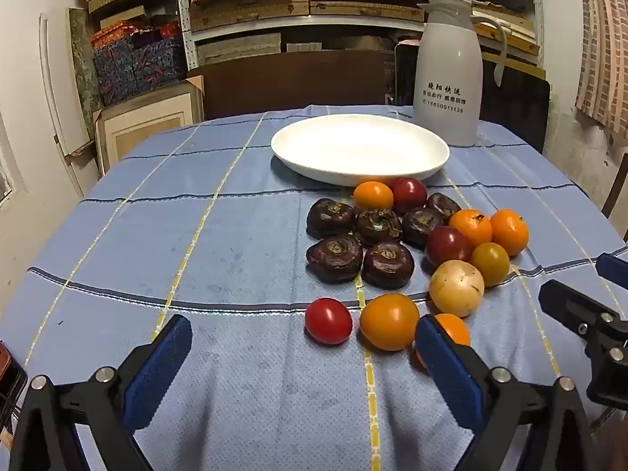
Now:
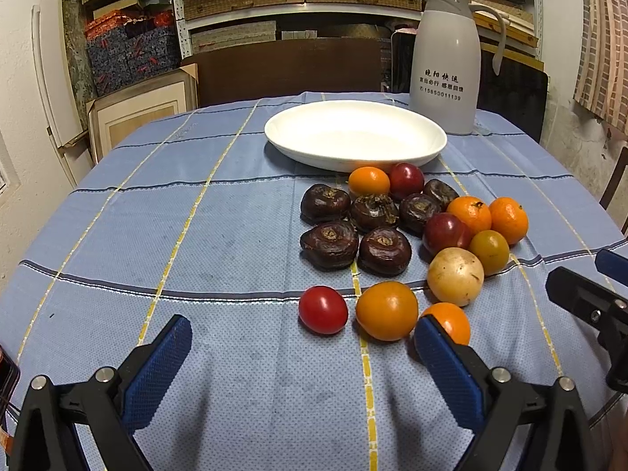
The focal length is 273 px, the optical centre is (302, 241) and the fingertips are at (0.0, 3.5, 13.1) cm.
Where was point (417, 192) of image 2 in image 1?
[420, 206]
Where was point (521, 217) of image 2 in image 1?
[522, 229]
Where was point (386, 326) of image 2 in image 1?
[389, 336]
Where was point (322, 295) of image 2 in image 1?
[328, 307]
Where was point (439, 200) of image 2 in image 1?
[441, 214]
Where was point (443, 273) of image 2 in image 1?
[444, 285]
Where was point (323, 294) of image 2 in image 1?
[328, 306]
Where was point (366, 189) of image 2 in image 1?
[370, 203]
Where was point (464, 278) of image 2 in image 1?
[465, 290]
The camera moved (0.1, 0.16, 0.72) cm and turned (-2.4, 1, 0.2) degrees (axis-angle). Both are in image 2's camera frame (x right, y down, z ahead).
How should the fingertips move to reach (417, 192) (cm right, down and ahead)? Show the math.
Match in image 1: (420, 206)
Lens distortion: small
Corrected for the turn = (420, 206) rotated by (2.4, -1, -0.2) degrees = (415, 194)
Disparity in x = 415 - 417 = -2 px, too small to triangulate
Estimated depth ≈ 25.2 cm
Right of the camera ≈ 11.5 cm
Down from the camera ≈ -4.9 cm
From the fingertips = (right, down, depth) - fingertips = (11.5, -4.9, 25.2) - (0.0, 3.5, 13.1) = (11.5, -8.4, 12.1) cm
Is that point where the fingertips would close? no
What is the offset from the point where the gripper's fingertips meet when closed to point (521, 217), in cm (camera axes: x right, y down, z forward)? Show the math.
Match in image 1: (522, 229)
Lens distortion: too large to triangulate
Estimated depth ≈ 19.1 cm
Right of the camera ≈ 20.3 cm
Down from the camera ≈ -2.2 cm
From the fingertips = (right, down, depth) - fingertips = (20.3, -2.2, 19.1) - (0.0, 3.5, 13.1) = (20.3, -5.7, 6.0) cm
Is that point where the fingertips would close? no
